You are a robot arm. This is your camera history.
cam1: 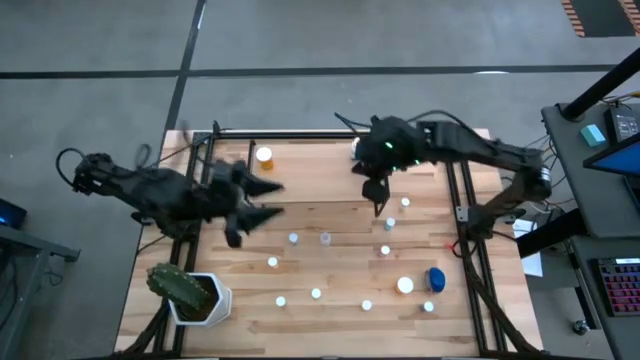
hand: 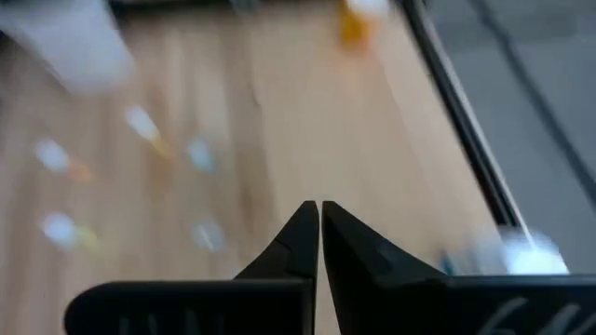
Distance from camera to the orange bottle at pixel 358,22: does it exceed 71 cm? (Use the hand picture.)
No
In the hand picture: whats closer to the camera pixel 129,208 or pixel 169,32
pixel 129,208
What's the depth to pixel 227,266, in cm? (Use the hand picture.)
40
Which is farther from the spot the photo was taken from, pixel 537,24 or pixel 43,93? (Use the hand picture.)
pixel 537,24
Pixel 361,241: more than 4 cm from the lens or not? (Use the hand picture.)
Yes
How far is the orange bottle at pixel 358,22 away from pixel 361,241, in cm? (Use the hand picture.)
30
